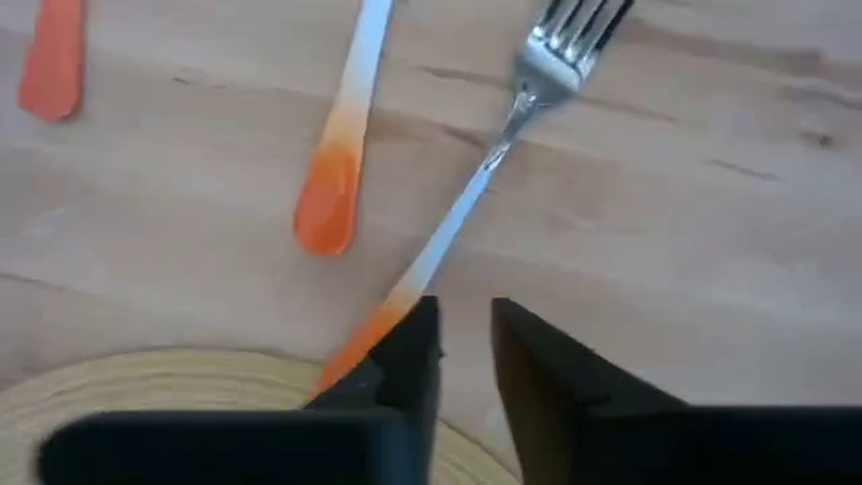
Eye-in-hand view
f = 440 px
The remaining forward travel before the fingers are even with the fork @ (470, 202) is 0.065 m.
